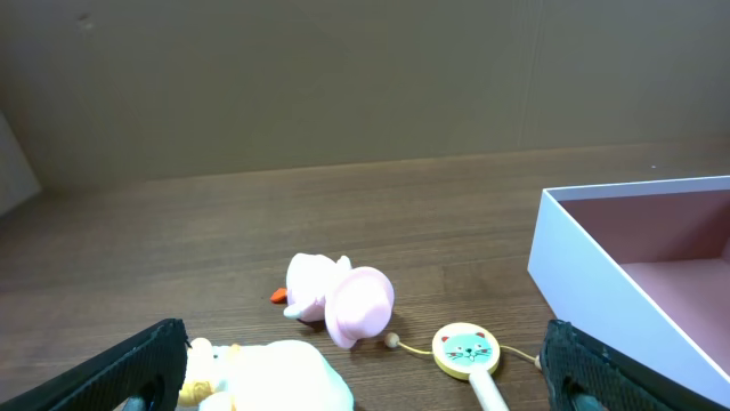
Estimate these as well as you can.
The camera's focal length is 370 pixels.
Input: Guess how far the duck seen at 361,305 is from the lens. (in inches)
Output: Looks like 10.9 inches.
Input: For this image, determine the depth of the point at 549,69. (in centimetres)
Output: I'd say 55.9 centimetres.
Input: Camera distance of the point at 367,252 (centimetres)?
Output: Roughly 41.2 centimetres from the viewpoint.
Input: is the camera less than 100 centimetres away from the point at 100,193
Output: Yes.
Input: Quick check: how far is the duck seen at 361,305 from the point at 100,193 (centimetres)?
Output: ~54.4 centimetres
